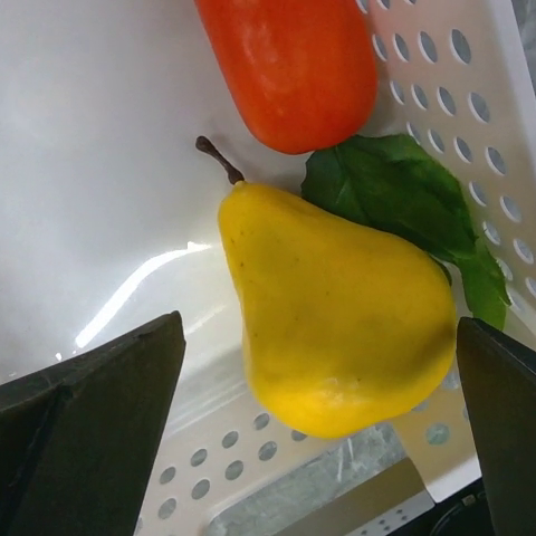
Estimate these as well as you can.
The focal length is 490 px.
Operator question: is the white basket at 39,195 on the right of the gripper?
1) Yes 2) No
2)
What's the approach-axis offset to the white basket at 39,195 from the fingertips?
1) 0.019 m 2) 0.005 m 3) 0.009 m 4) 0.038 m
4)
